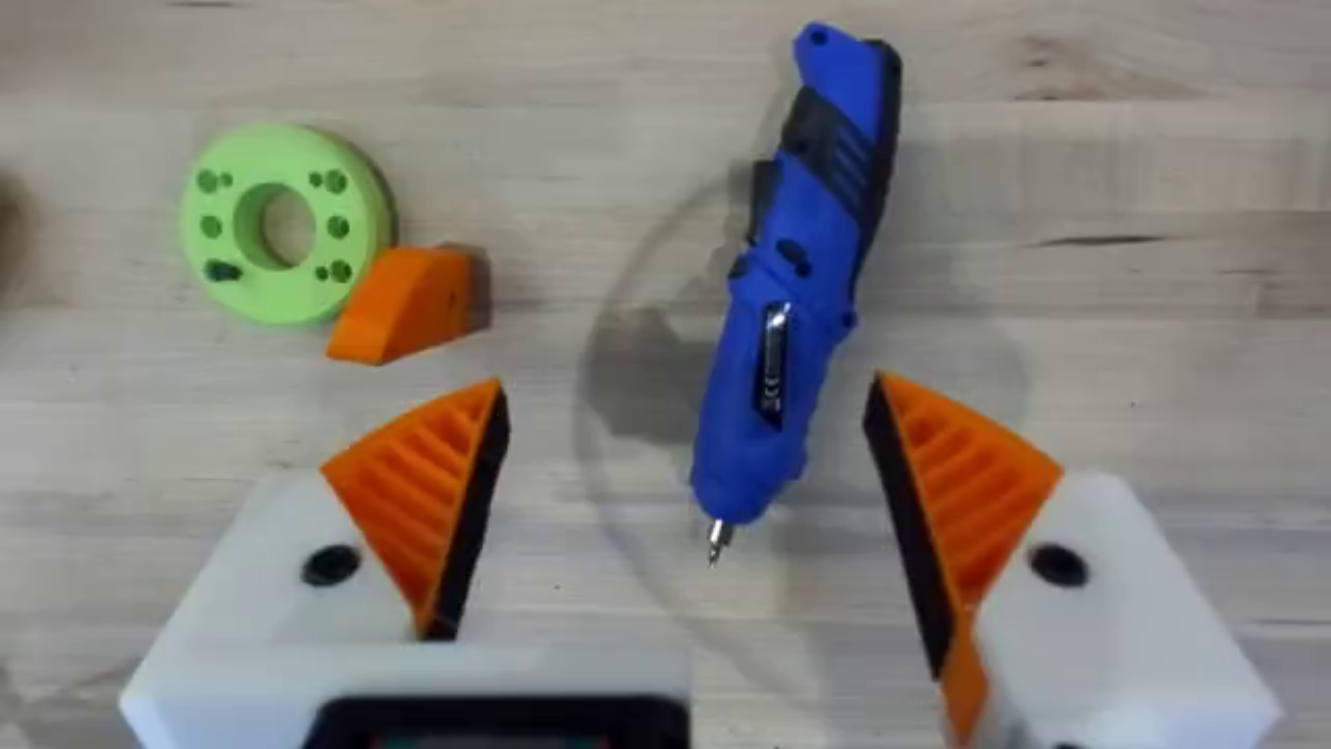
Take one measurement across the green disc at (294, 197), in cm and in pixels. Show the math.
Physical size ≈ 9.0 cm
Opposite edges: (218, 300), (336, 142)
Size in the image = sqrt((336 - 218)^2 + (300 - 142)^2) = 197 px
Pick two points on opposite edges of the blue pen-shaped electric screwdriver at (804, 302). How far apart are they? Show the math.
Physical size ≈ 5.1 cm
Opposite edges: (729, 284), (852, 314)
Size in the image = sqrt((852 - 729)^2 + (314 - 284)^2) = 127 px
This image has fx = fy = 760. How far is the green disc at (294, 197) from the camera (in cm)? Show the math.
Depth = focal length * physical size / size in the image = 760 * 9.0 / 197 = 34.7 cm
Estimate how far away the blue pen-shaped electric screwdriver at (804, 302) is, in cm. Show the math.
Depth = focal length * physical size / size in the image = 760 * 5.1 / 127 = 30.5 cm
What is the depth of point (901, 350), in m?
0.341
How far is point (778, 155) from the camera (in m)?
0.304
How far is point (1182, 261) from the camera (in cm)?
32.8
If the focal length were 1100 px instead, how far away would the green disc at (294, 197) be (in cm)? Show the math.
Depth = focal length * physical size / size in the image = 1100 * 9.0 / 197 = 50.3 cm
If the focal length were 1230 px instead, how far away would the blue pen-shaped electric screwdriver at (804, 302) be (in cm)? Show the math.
Depth = focal length * physical size / size in the image = 1230 * 5.1 / 127 = 49.4 cm
